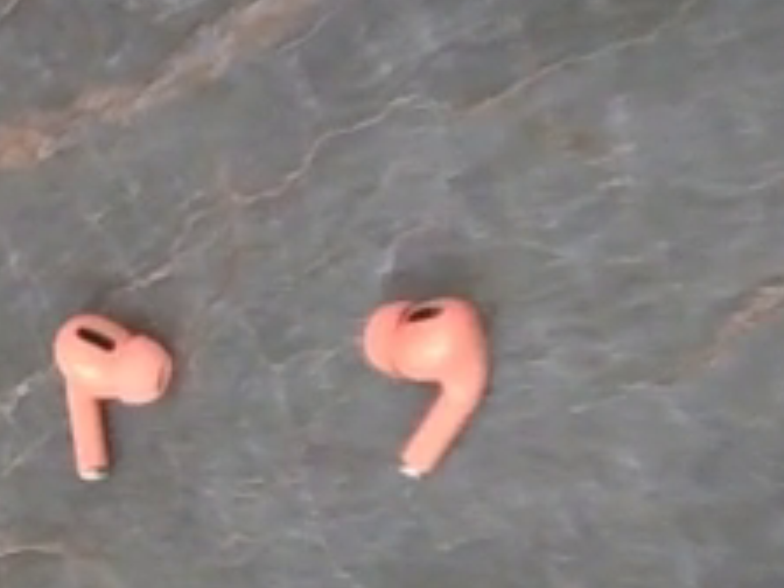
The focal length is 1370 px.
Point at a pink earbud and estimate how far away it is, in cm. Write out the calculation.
Pixel: (428, 341)
Edges: (412, 303), (456, 436)
Apparent size = sqrt((456 - 412)^2 + (436 - 303)^2) = 140 px
True size: about 2.5 cm
Depth = focal length * true size / apparent size = 1370 * 2.5 / 140 = 24.5 cm
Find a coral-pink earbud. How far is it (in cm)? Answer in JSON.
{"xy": [110, 365], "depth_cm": 26.3}
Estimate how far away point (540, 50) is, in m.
0.241
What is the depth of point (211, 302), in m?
0.267
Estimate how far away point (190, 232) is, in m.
0.269
